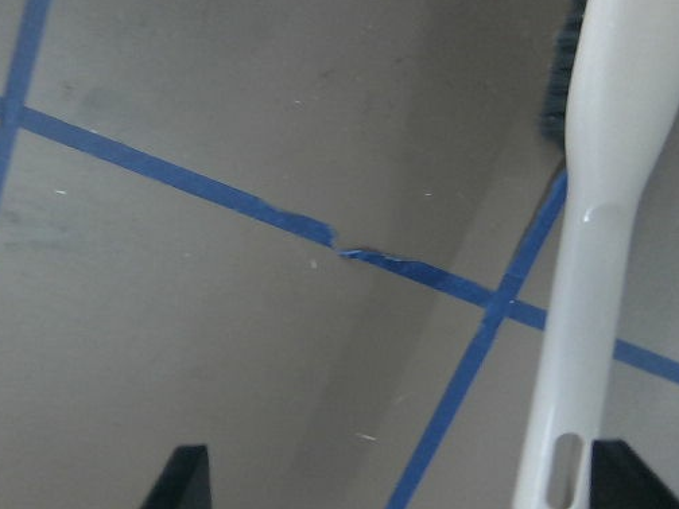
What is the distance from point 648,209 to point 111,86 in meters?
0.243

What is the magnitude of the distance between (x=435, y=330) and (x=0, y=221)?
21.1 cm

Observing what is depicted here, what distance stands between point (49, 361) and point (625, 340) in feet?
0.920

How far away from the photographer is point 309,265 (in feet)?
0.955

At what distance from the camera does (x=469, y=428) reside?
1.019 ft

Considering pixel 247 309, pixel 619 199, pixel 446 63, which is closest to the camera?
pixel 619 199

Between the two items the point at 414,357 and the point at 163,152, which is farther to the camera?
the point at 414,357

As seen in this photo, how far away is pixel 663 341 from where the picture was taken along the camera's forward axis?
29.1cm

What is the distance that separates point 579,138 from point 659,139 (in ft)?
0.092

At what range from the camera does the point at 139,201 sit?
0.287 m

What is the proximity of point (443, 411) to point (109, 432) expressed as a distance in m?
0.170

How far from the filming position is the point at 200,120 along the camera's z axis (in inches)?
10.78

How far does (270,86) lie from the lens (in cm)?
26.7

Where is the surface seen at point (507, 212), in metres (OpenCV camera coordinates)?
(0.075, -0.019, 0.276)

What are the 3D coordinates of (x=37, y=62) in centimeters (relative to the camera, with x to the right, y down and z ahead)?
(-13.2, -8.4, 27.1)

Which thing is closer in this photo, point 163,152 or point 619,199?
point 619,199

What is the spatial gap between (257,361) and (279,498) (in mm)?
79

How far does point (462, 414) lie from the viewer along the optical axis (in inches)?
12.15

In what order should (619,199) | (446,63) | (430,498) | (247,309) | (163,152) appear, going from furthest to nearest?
(430,498) → (247,309) → (163,152) → (446,63) → (619,199)

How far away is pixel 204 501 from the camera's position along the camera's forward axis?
14.3cm

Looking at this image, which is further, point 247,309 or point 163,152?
point 247,309

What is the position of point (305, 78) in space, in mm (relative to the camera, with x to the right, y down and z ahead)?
(-15, -76, 265)

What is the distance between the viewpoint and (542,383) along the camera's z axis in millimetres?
234
